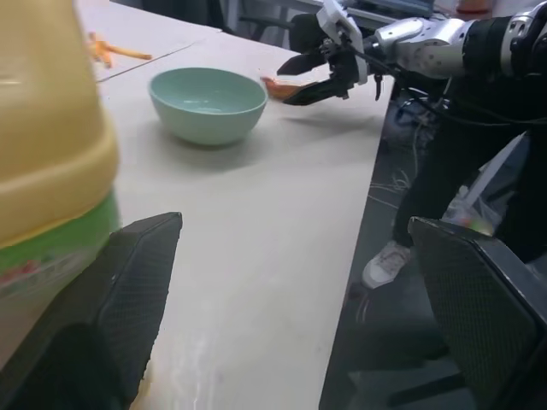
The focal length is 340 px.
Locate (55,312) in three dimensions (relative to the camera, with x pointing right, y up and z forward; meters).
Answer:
(-0.038, -0.019, 0.059)

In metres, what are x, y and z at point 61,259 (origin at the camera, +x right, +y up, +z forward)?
(-0.045, -0.011, 0.070)

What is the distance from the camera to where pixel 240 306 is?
0.235 metres

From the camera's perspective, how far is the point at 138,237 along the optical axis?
0.241ft

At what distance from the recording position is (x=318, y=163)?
1.271ft

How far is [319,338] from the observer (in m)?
0.226

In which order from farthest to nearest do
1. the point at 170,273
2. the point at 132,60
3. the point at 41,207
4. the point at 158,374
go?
the point at 132,60
the point at 158,374
the point at 170,273
the point at 41,207

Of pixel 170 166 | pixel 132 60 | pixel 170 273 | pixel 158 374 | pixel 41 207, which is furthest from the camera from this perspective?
pixel 132 60

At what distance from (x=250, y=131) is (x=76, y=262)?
35.7 centimetres

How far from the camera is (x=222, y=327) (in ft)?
0.725

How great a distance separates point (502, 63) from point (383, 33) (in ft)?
0.474

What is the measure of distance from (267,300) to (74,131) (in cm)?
19.5

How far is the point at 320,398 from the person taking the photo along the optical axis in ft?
0.652

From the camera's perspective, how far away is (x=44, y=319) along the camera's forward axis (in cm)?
5.8

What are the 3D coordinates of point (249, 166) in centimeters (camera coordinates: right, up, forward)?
(-2.6, 4.2, 35.7)

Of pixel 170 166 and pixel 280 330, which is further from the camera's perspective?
pixel 170 166

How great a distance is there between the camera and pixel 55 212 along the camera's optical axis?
0.067 metres

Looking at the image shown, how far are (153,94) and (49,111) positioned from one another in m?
0.293

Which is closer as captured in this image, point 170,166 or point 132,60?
point 170,166

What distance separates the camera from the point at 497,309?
6.3 cm

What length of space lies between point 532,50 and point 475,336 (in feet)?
1.252

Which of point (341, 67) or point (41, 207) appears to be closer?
point (41, 207)

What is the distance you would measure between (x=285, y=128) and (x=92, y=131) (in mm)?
377
